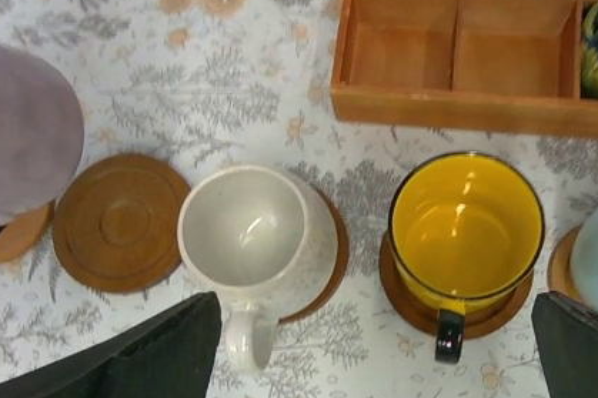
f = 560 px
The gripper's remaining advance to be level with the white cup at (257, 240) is 173 mm.
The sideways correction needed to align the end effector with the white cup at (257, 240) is 87 mm to the left.
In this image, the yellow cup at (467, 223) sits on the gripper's right.
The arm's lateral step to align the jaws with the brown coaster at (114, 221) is 201 mm to the left.
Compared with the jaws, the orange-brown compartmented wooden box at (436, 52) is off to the right.
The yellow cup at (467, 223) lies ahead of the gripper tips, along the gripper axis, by 184 mm.
